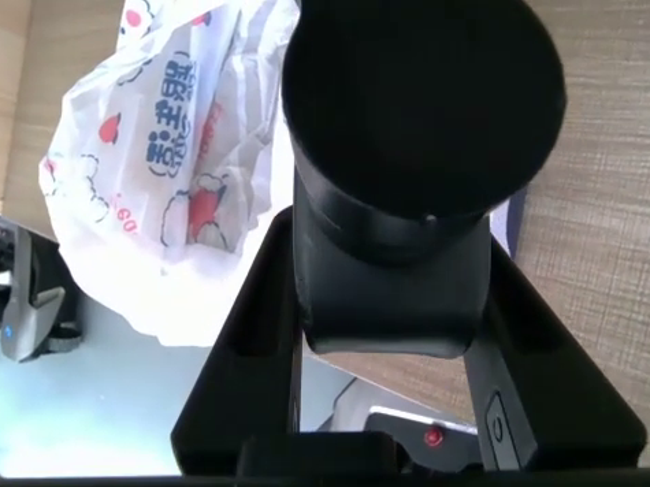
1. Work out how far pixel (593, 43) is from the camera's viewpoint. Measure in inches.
8.5 inches.
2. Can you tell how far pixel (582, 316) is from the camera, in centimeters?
21.3 centimeters.
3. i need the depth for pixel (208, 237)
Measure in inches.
15.0 inches.
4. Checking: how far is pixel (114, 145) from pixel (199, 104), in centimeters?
9.4 centimeters.
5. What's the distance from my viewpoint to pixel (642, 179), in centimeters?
20.3 centimeters.
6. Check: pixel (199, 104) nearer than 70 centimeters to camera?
Yes.
